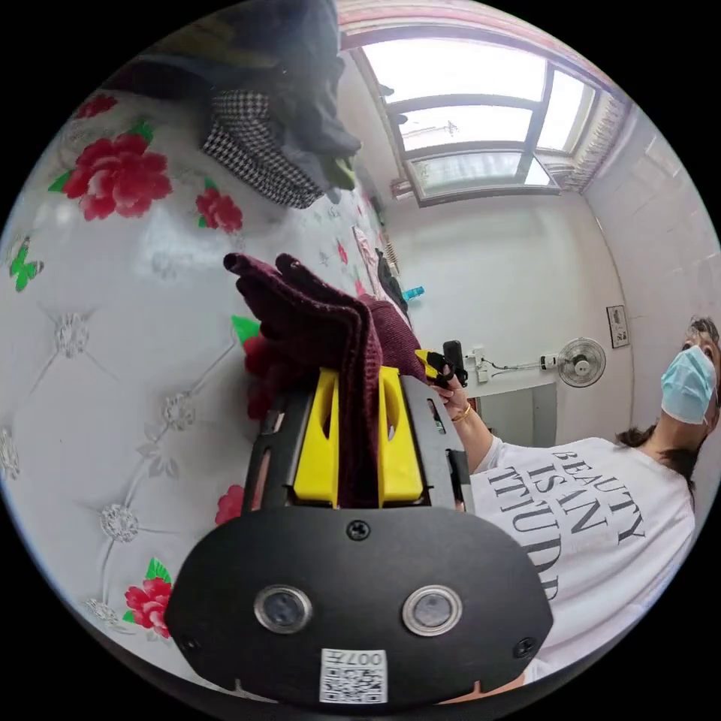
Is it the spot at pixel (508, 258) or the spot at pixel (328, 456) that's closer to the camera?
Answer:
the spot at pixel (328, 456)
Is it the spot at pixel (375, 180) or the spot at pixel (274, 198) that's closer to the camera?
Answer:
the spot at pixel (274, 198)
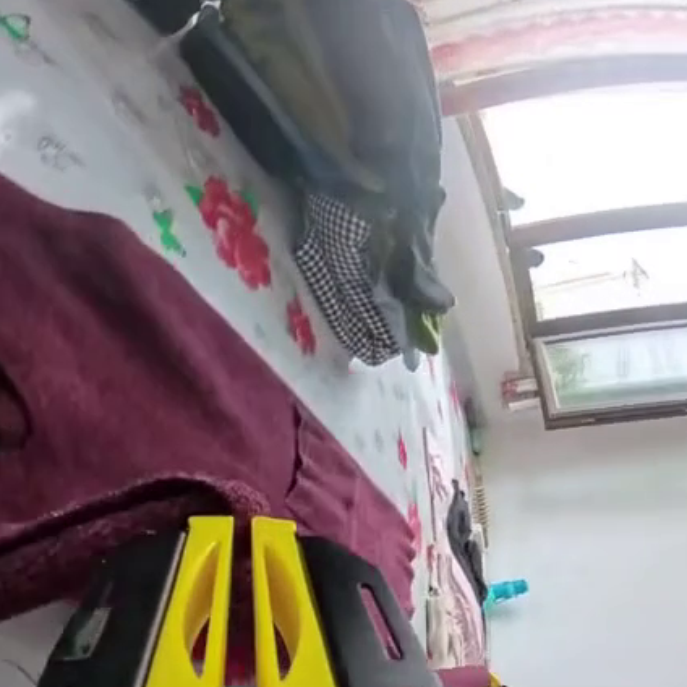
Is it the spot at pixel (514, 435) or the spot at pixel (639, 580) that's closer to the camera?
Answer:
the spot at pixel (639, 580)
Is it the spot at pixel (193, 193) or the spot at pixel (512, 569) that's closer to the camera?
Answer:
the spot at pixel (193, 193)
